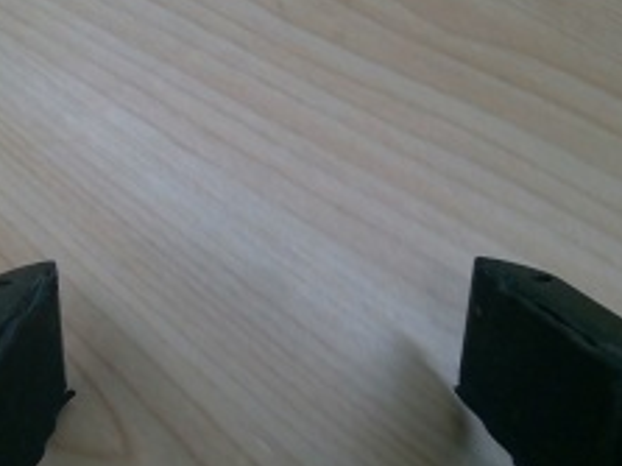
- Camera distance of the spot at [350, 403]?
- around 11.5 centimetres
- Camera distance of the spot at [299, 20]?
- around 15.1 centimetres
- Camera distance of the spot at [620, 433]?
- around 6.9 centimetres
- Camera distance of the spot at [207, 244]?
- around 12.3 centimetres
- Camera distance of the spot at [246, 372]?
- around 11.3 centimetres
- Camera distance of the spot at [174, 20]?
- around 14.6 centimetres
